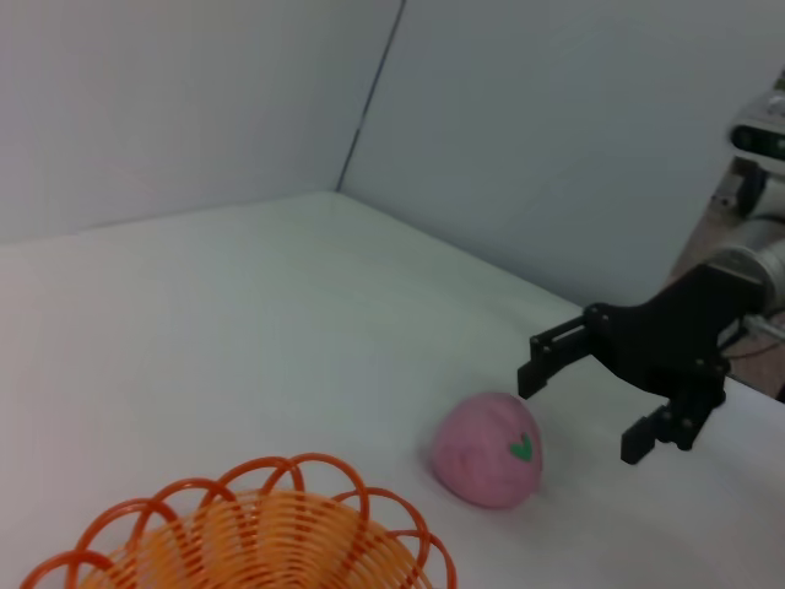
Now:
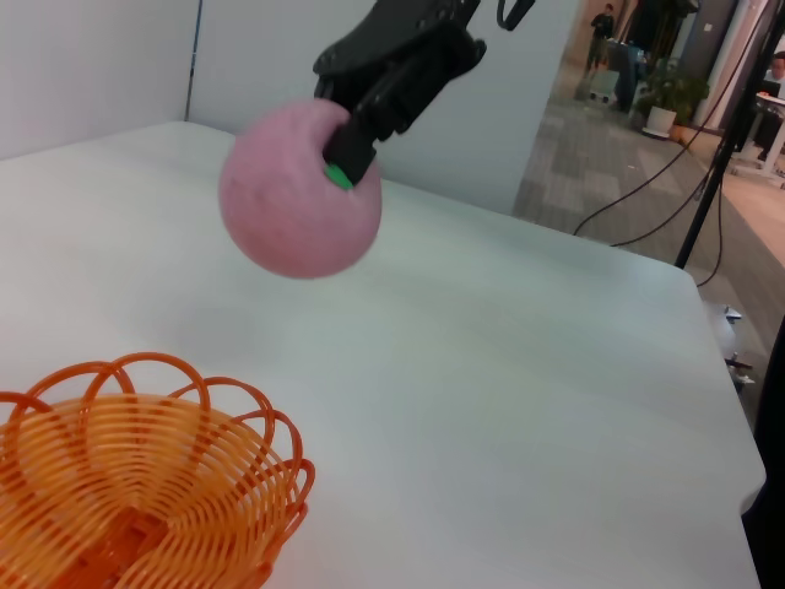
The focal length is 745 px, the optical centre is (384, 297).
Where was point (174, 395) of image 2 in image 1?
[337, 499]
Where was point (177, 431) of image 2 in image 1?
[334, 534]
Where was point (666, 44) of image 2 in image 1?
out of view
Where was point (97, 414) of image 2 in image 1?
[270, 507]
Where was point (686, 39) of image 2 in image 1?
out of view
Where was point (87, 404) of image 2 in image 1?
[264, 497]
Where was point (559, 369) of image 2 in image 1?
[689, 520]
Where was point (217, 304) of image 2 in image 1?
[362, 394]
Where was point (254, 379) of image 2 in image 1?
[395, 482]
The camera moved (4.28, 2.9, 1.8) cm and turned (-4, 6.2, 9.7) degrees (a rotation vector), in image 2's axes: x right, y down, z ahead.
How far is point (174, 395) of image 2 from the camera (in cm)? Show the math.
Match in image 1: (337, 499)
Lens distortion: small
With the camera's turn undone = (337, 499) rotated by (4, -6.2, -9.7) degrees = (287, 458)
Disparity in x = 287 - 174 = 113 px
Pixels from centre = 287 - 384 = -97 px
Depth = (focal length * move right - pixels from centre * move ahead) / disparity = (745 * 4.28 - (-97) * 1.8) / 113 = (3188.6 - (-174.6)) / 113 = 3363.2 / 113 = 29.8 cm
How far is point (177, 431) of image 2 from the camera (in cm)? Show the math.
Match in image 1: (334, 534)
Lens distortion: small
With the camera's turn undone = (334, 534) rotated by (4, -6.2, -9.7) degrees = (290, 492)
Disparity in x = 290 - 177 = 113 px
Pixels from centre = 290 - 384 = -94 px
Depth = (focal length * move right - pixels from centre * move ahead) / disparity = (745 * 4.28 - (-94) * 1.8) / 113 = (3188.6 - (-169.2)) / 113 = 3357.8 / 113 = 29.7 cm
